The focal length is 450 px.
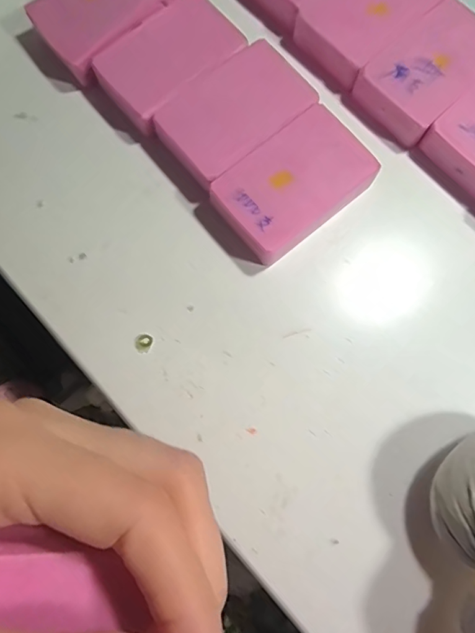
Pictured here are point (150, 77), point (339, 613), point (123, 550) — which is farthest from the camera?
point (150, 77)

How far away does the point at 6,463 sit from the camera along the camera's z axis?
95 millimetres

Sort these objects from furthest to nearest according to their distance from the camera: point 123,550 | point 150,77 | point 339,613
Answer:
point 150,77
point 339,613
point 123,550

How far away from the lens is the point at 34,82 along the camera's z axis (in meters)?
0.236

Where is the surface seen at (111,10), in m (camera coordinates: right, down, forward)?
(-0.061, -0.149, 0.219)

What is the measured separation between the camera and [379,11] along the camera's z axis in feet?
0.746

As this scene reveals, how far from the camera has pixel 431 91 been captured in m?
0.217

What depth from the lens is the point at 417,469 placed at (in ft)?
0.645

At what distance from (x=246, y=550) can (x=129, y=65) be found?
0.749 feet

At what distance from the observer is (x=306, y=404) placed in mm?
202

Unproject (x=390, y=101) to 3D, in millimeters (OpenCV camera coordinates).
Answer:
(74, -104, 218)

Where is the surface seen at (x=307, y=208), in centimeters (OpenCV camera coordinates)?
(3.2, -4.9, 20.3)

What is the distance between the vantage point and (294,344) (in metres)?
0.208

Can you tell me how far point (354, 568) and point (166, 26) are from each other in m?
0.266

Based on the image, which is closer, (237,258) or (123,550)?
(123,550)

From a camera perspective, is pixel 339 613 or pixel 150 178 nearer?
pixel 339 613

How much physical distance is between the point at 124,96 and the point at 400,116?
134mm

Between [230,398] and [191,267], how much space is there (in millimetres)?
65

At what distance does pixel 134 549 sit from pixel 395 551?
0.457 feet

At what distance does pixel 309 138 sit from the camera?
0.211 m

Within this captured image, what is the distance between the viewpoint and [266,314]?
210 millimetres

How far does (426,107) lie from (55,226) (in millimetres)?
188
